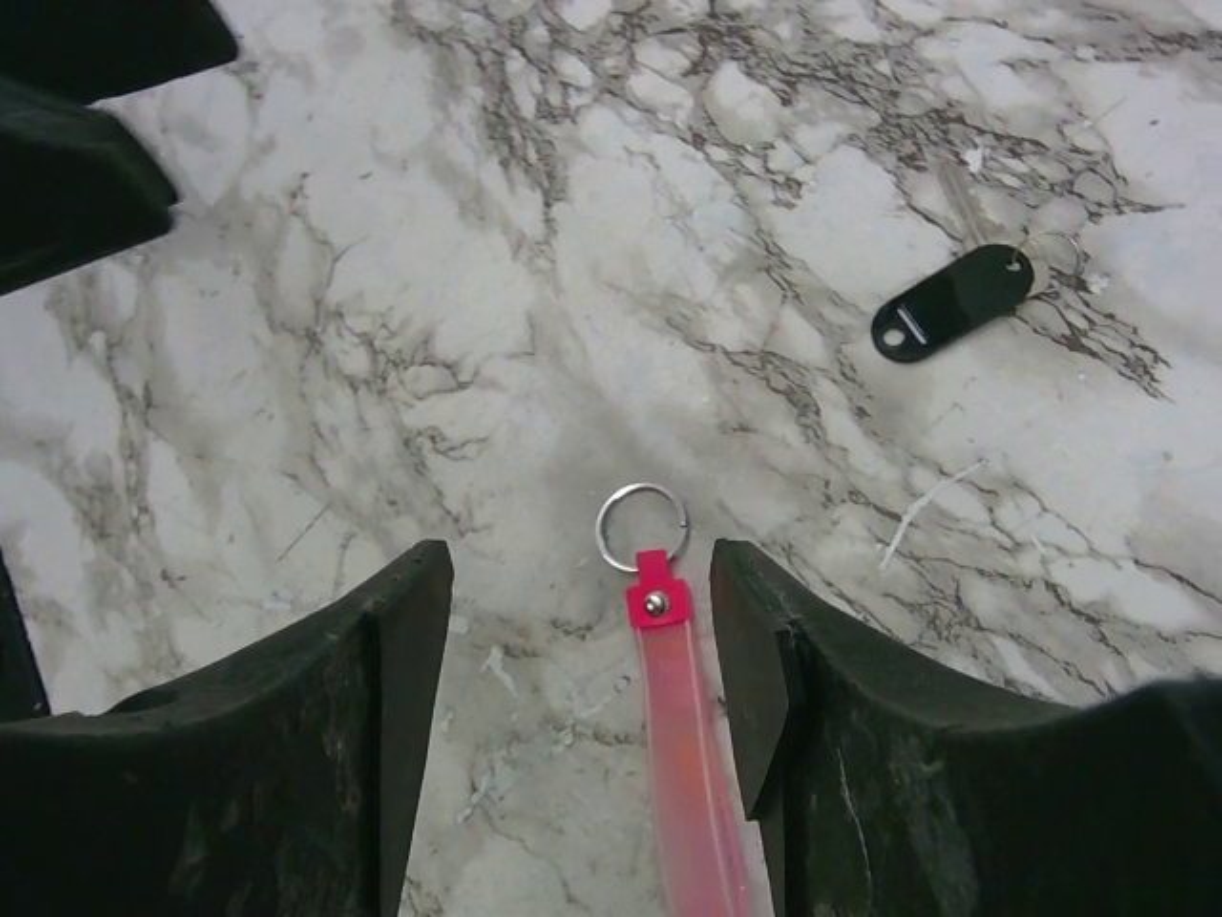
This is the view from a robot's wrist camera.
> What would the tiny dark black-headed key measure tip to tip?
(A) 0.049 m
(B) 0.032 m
(A)
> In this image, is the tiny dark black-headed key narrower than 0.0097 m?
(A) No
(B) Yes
(A)
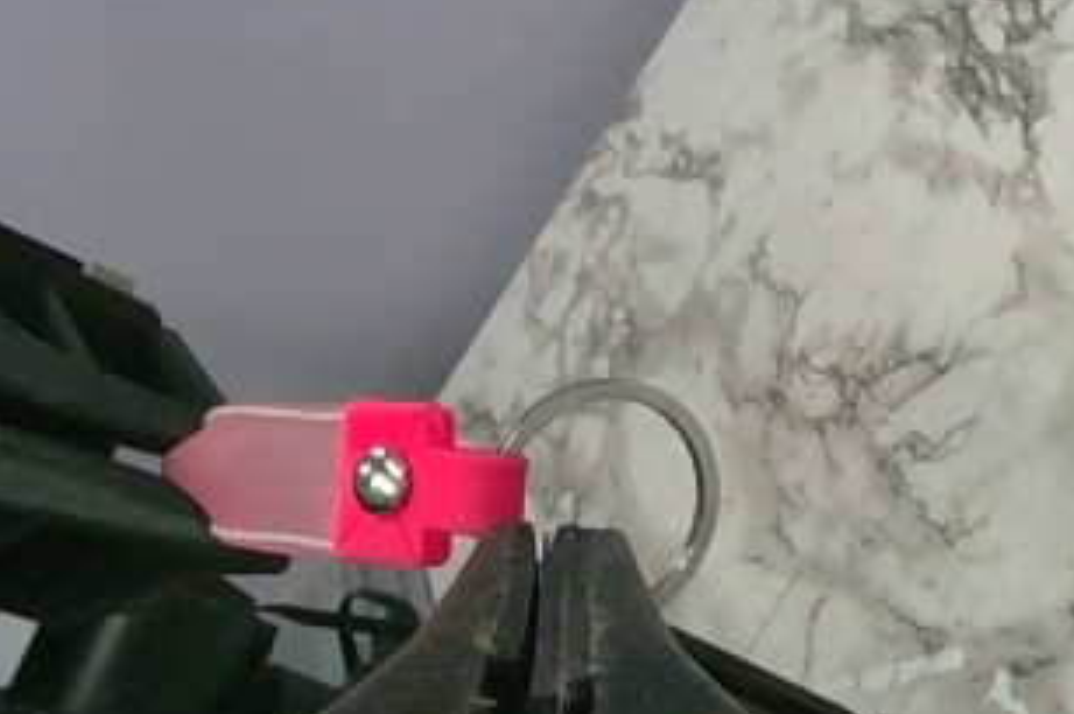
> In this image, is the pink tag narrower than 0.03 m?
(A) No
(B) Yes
(B)
